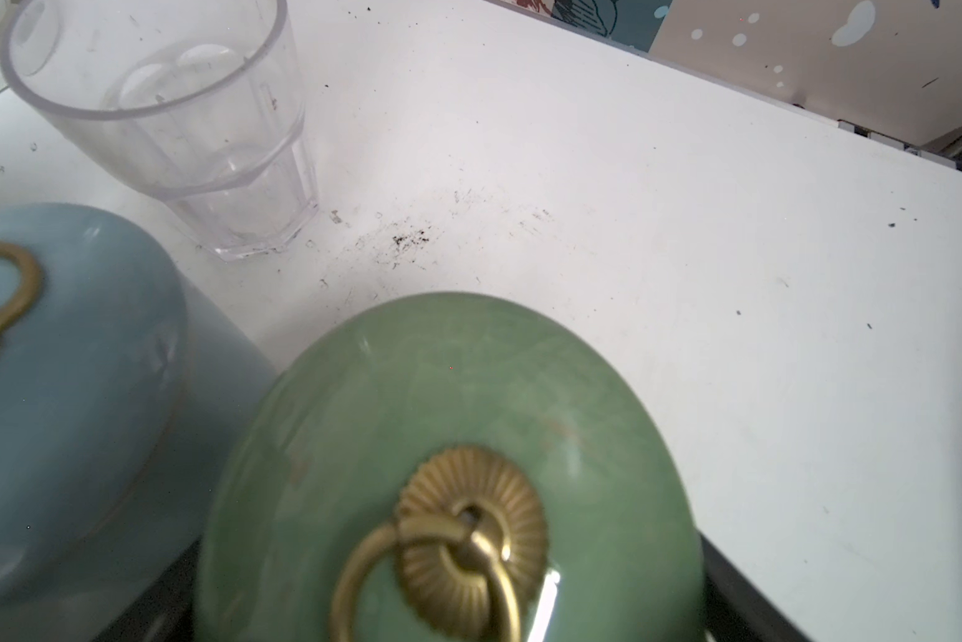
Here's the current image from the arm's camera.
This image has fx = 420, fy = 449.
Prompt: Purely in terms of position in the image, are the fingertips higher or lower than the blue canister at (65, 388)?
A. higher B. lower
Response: B.

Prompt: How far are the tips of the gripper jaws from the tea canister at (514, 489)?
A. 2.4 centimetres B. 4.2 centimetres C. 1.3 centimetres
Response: B.

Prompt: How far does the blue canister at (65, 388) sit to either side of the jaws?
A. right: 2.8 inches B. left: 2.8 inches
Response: B.

